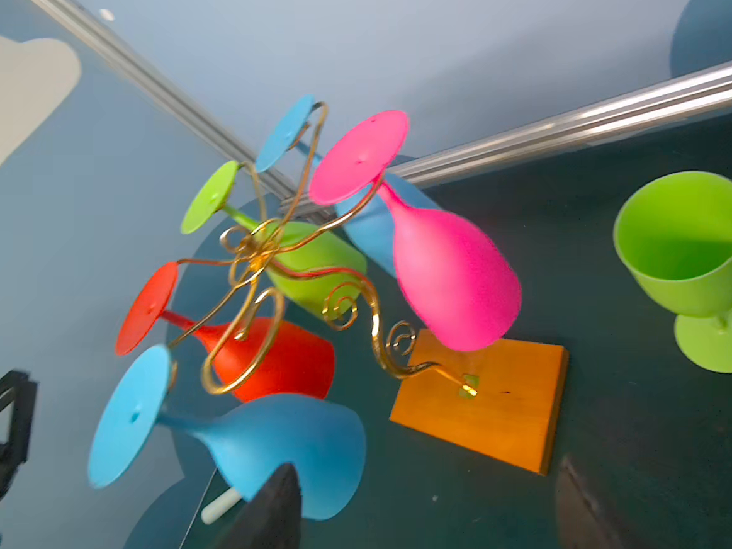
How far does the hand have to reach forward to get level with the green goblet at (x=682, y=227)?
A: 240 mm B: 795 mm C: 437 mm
A: 240 mm
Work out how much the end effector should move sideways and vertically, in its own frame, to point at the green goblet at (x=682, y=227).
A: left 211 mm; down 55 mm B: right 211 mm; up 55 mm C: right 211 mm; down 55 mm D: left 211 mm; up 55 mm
C: right 211 mm; down 55 mm
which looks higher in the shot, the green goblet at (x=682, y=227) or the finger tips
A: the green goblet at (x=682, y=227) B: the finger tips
A: the green goblet at (x=682, y=227)
